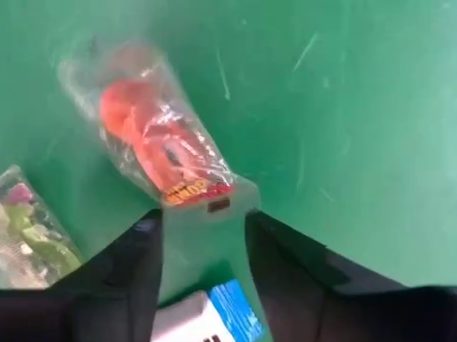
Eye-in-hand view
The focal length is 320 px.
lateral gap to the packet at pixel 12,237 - 67 mm to the left
